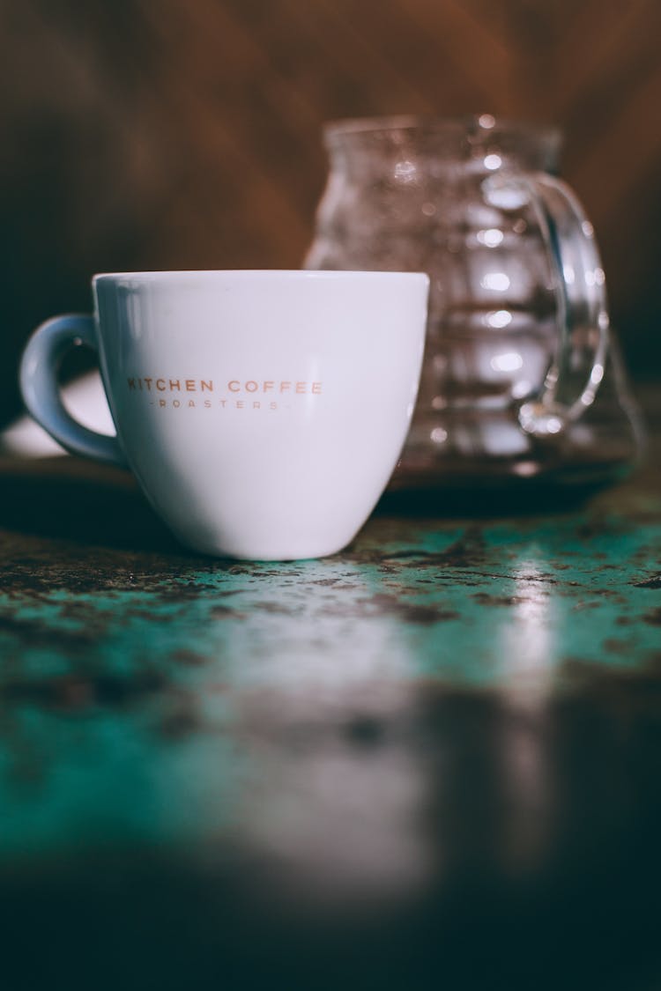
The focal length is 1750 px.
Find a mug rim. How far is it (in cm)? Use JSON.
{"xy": [256, 275], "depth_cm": 48.3}
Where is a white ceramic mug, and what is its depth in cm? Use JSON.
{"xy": [247, 398], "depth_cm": 49.4}
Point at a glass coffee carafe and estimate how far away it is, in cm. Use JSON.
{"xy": [486, 295], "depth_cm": 60.1}
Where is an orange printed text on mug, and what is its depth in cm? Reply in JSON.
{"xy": [220, 391], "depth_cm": 49.5}
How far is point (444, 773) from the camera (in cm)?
36.7
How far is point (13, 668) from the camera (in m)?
0.417
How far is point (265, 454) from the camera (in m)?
0.500
